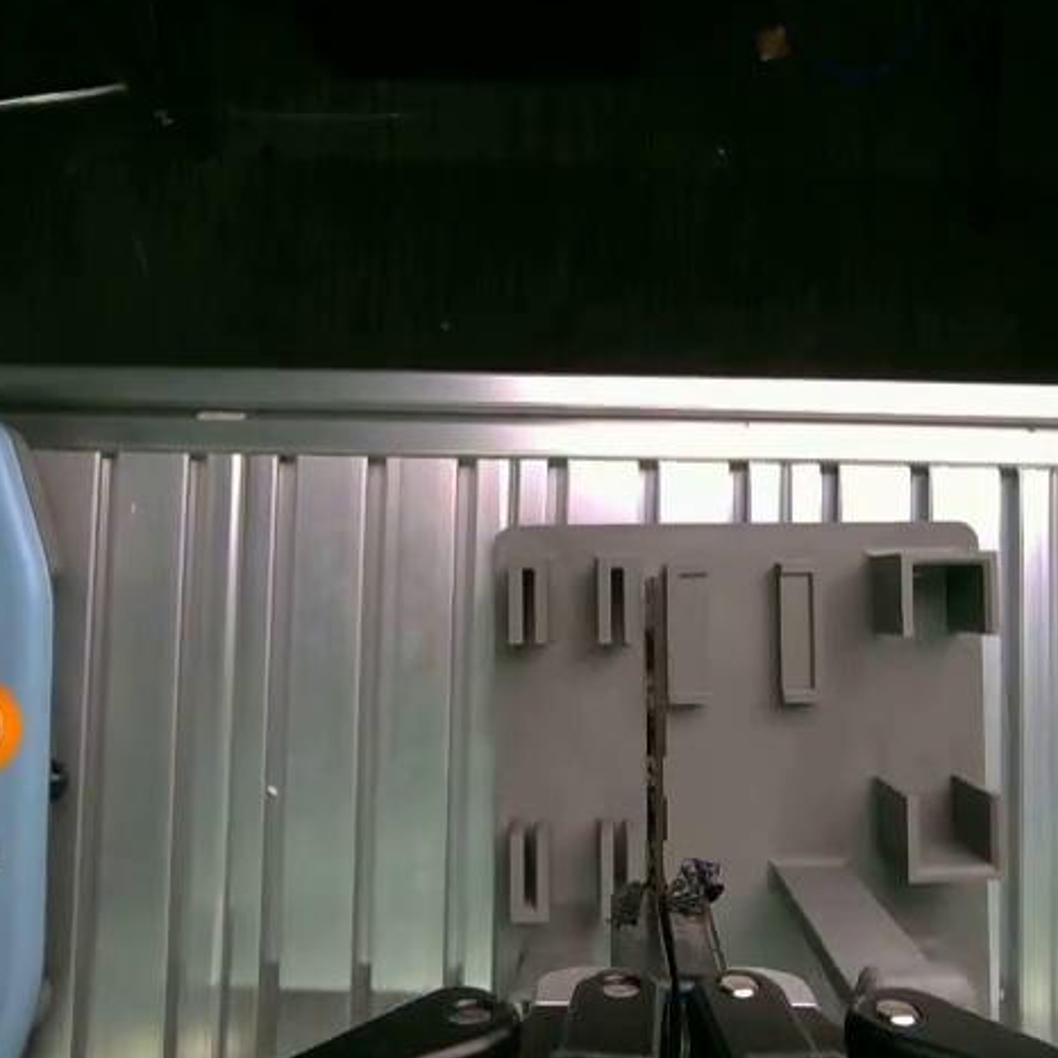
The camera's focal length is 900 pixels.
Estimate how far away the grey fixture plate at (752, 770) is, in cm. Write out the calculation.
Real span ≈ 20.4 cm
Opposite edges: (498, 765), (982, 761)
Apparent span = √((982 - 498)² + (765 - 761)²) = 484 px
Depth = focal length × real span / apparent span = 900 × 20.4 / 484 = 37.9 cm
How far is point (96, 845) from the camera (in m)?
0.39
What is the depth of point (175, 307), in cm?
116.0
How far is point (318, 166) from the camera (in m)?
1.17
